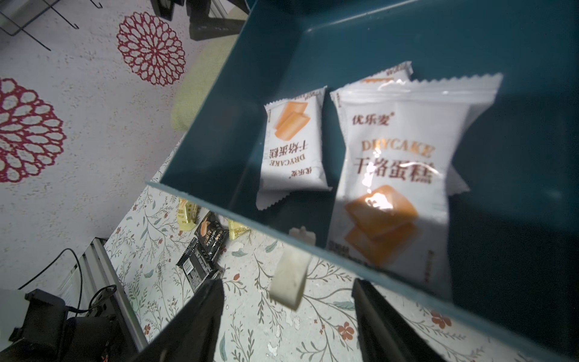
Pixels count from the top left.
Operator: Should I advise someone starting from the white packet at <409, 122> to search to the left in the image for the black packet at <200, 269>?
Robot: yes
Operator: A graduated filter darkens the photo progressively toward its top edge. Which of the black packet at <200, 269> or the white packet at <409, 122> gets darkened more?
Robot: the white packet
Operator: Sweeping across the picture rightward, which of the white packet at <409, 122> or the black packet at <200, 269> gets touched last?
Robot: the white packet
